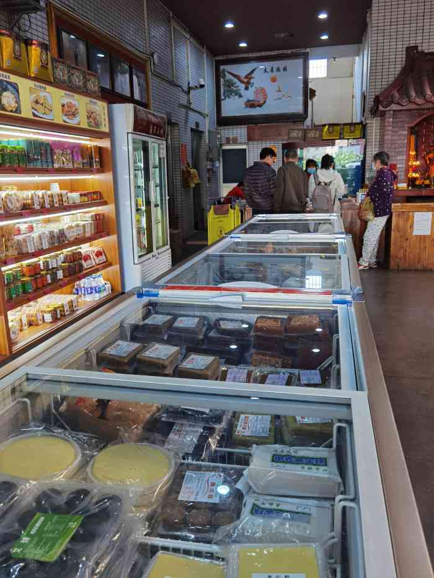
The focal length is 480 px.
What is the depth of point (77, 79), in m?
4.258
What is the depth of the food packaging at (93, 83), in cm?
459.6
